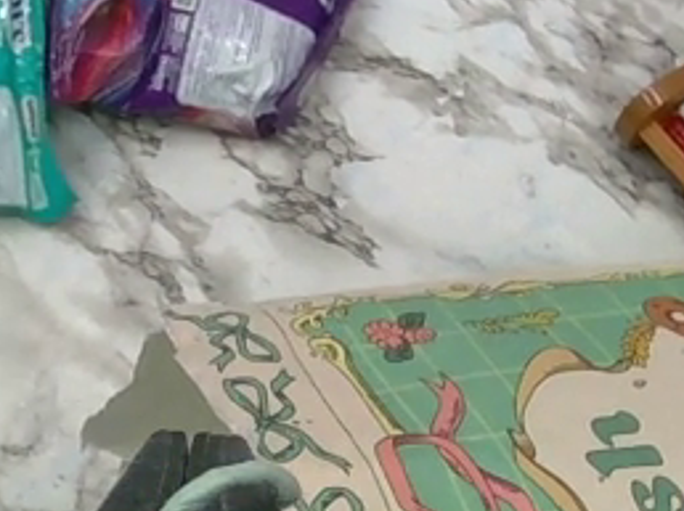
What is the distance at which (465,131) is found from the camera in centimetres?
51.6

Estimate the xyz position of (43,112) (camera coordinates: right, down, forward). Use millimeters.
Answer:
(-138, -66, 476)

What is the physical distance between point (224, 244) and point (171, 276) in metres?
0.029

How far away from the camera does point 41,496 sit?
43.5 cm

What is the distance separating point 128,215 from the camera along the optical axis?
496mm

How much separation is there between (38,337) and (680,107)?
30.8cm

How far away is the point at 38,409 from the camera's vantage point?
0.453 metres

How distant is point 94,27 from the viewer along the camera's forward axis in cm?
48.7

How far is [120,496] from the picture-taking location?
111mm

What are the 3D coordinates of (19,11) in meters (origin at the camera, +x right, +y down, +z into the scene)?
(-0.152, -0.115, 0.487)

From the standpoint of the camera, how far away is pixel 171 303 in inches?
18.75

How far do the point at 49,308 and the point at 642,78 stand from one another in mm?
307

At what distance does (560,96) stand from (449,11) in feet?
0.242

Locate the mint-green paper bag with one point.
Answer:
[664,477]

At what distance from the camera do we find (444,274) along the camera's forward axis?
0.480 metres
